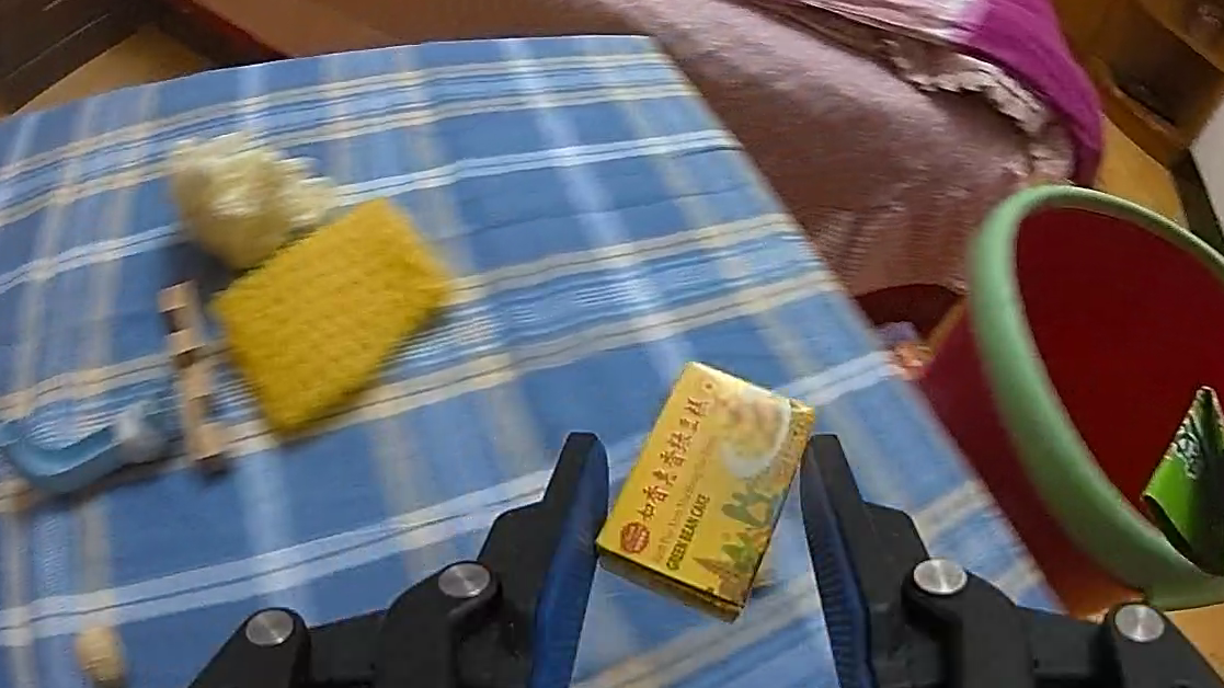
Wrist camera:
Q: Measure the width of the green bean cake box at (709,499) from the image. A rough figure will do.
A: Around 3 cm across.
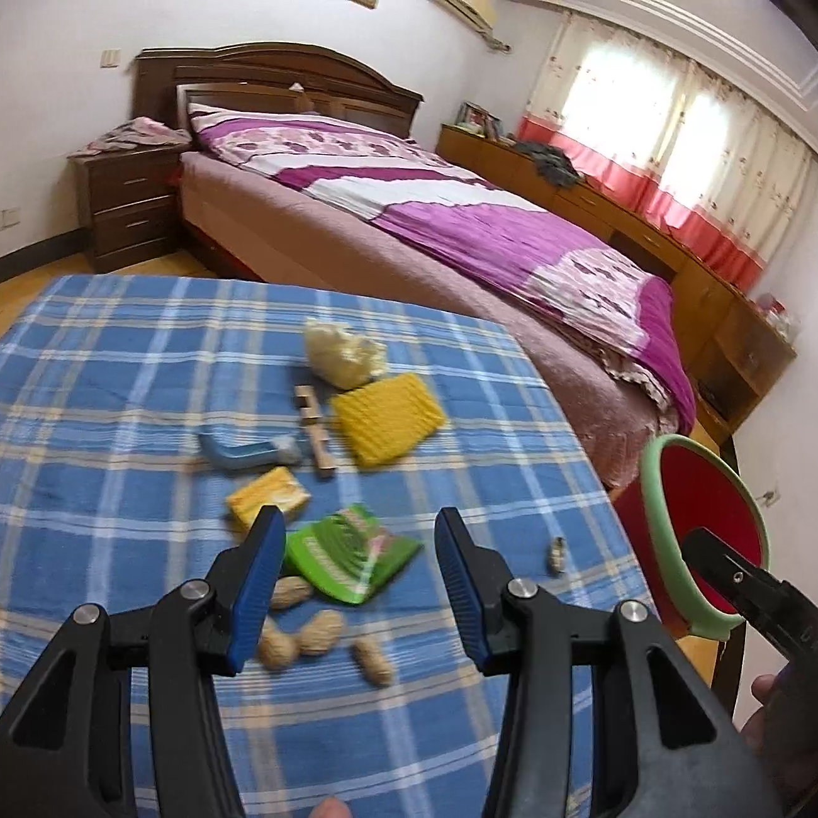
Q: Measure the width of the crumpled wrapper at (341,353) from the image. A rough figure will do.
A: Around 4 cm across.
